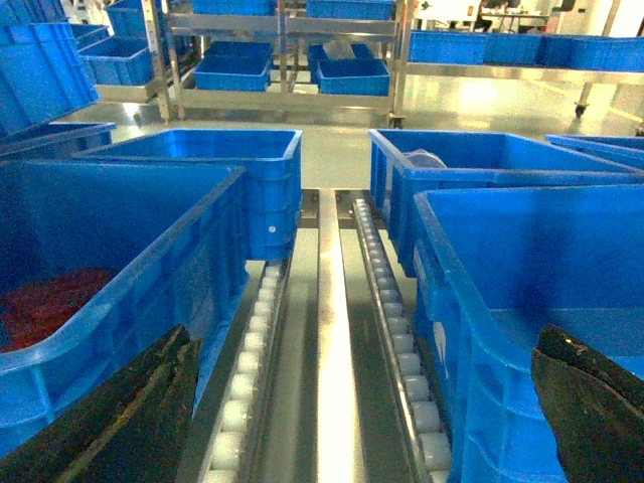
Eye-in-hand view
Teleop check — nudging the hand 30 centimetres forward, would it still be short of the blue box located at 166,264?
No
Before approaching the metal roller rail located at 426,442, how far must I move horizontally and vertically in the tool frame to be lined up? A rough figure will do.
Right 7 centimetres, then down 24 centimetres
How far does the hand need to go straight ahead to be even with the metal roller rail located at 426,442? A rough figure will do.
~13 centimetres
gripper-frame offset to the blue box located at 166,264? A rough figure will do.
Left 12 centimetres, then down 8 centimetres, then forward 17 centimetres
